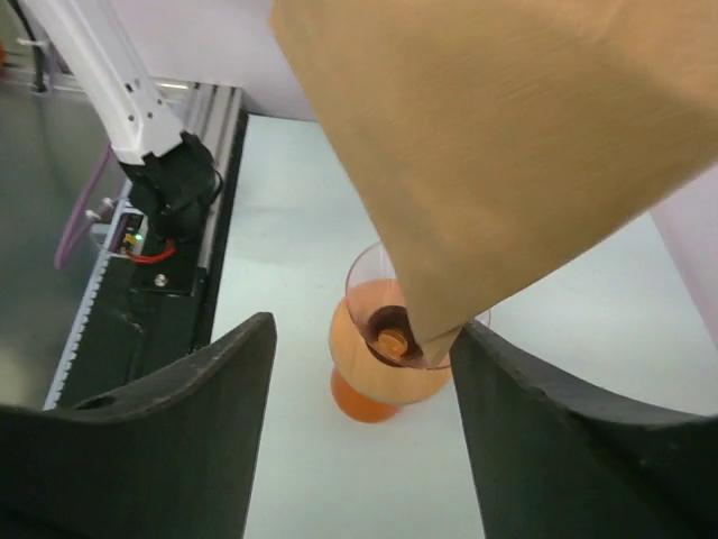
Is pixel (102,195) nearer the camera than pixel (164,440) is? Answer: No
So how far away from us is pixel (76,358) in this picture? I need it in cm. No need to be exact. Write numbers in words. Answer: Forty-seven centimetres
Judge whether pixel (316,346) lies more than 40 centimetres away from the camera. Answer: Yes
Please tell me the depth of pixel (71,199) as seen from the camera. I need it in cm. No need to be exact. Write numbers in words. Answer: Fifty-eight centimetres
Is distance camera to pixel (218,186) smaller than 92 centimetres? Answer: Yes
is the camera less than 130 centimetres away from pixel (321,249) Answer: Yes
